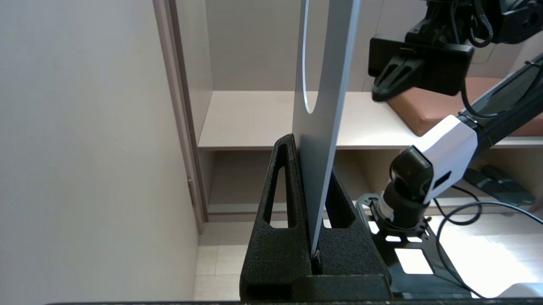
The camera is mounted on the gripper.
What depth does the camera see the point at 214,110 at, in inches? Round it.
about 46in

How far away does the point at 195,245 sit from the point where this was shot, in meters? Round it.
about 1.02m

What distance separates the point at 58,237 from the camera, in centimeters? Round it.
about 29cm

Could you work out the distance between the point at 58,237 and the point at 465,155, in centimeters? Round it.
about 58cm

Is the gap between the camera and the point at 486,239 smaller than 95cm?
no

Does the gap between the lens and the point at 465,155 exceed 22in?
no

